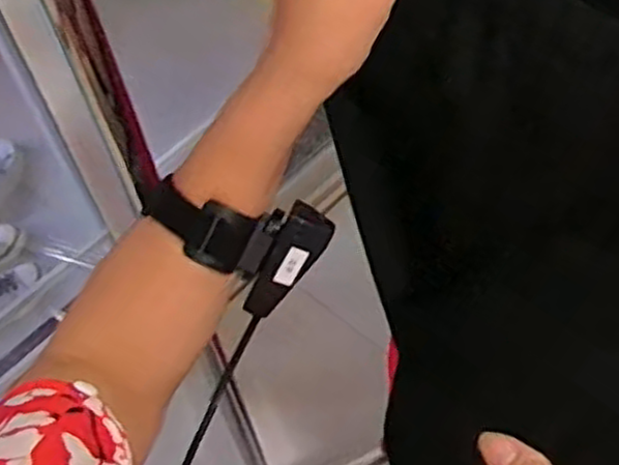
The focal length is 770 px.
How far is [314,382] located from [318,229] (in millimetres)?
907

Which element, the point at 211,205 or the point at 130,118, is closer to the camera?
the point at 211,205

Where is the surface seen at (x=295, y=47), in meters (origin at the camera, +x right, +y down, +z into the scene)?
(-0.007, -0.093, 0.388)

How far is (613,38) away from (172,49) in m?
1.352

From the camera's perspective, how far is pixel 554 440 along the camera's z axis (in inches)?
17.08

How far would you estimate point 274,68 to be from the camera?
15.52 inches

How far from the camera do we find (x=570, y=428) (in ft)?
1.391

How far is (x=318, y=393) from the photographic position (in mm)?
1328

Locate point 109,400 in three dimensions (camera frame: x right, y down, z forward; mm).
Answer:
(-117, 98, 455)

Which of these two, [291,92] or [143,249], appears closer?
[291,92]

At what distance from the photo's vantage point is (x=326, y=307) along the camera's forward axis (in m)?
1.314

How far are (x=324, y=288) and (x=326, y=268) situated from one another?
0.116ft

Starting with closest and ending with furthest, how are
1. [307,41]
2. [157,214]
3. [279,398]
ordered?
[307,41]
[157,214]
[279,398]

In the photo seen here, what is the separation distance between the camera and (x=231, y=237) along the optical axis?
0.431 meters

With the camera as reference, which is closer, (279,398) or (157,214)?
(157,214)

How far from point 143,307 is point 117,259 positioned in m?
0.031

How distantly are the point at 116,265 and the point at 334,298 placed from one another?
88.8 centimetres

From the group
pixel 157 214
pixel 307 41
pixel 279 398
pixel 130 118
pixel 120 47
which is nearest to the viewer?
pixel 307 41

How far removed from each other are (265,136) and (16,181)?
137.8 cm

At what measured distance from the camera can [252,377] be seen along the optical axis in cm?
132.1

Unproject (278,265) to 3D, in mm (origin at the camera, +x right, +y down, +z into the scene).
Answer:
(-18, 19, 455)

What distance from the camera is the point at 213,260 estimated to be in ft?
1.421

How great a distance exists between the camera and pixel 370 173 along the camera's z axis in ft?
1.600
